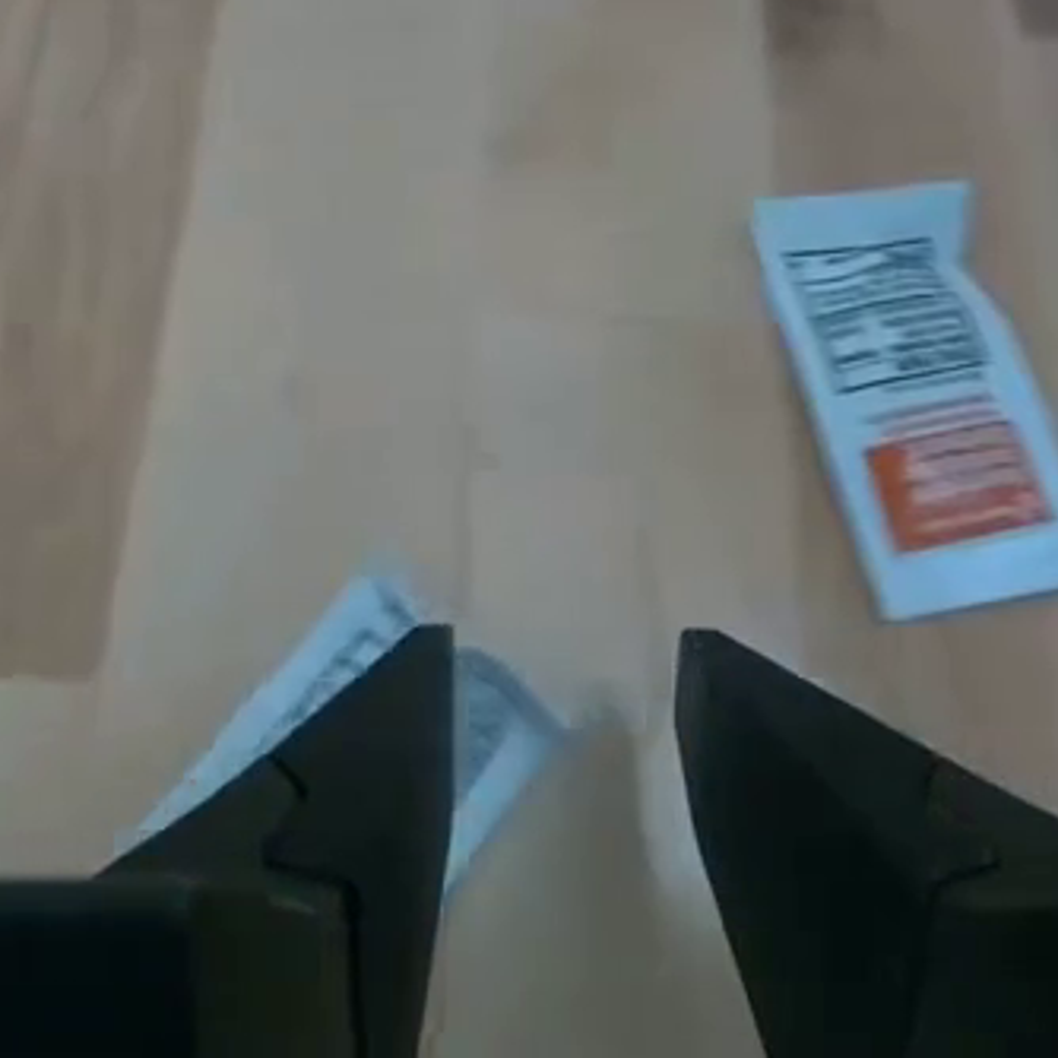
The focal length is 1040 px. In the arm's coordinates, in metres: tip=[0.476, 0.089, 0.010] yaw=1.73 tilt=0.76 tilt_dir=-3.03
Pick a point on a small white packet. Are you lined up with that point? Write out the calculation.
Small white packet: pixel (970, 524)
Spot straight below the gripper: (553, 701)
Error right in the picture ≈ 0.057 m
Error up in the picture ≈ 0.024 m
Picture right, in the arm's axes = (cos(yaw), sin(yaw)) = (cos(1.73), sin(1.73)) = (-0.159, 0.987)
Picture up, in the arm's axes = (-sin(yaw), cos(yaw)) = (-0.987, -0.159)
Move = error right · picture right + error up · picture up = 0.057 · (-0.159, 0.987) + 0.024 · (-0.987, -0.159) = (-0.033, 0.052) m
Goal = tip + move = (0.476, 0.089) + (-0.033, 0.052) = (0.443, 0.141) m
Length of the move = √((-0.033)² + 0.052²) = 0.062 m
Lined up (within 0.02 m)? 0.062 ≥ 0.02, so no
